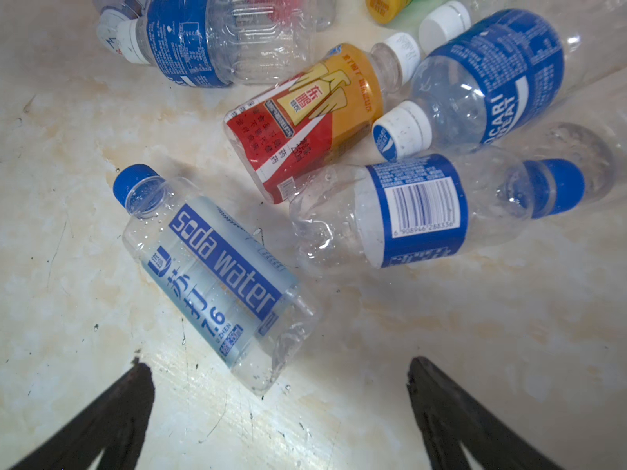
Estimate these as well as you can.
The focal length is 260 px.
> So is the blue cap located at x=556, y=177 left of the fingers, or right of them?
right
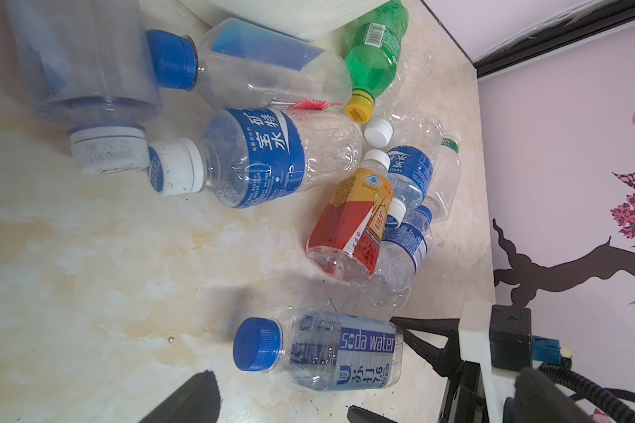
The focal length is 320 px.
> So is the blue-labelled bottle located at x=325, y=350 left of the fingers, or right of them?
left
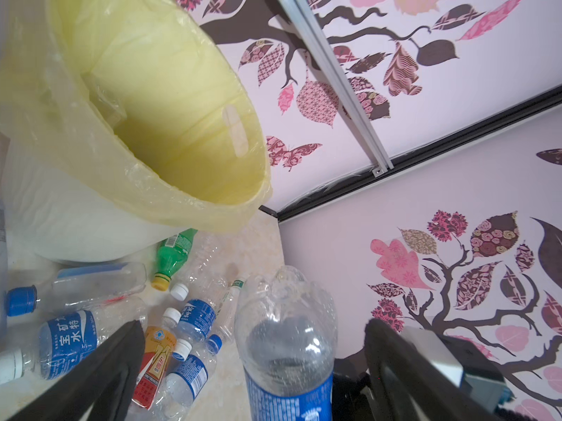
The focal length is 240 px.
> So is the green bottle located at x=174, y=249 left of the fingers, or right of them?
left
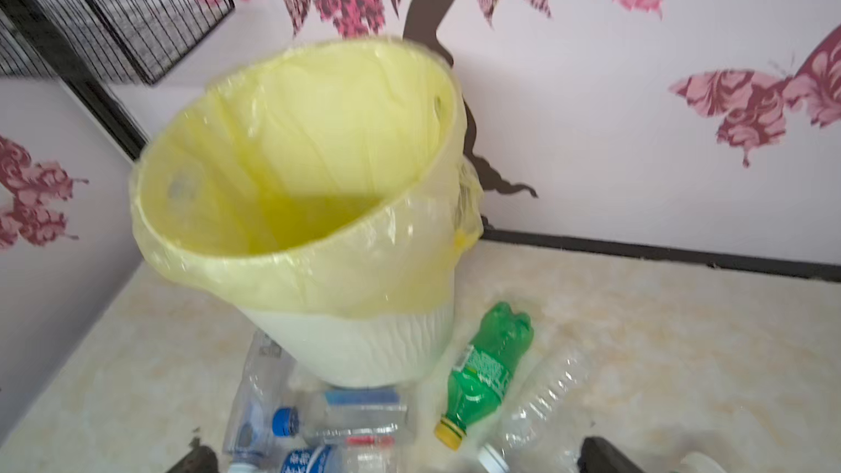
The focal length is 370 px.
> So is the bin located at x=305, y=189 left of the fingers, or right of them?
left
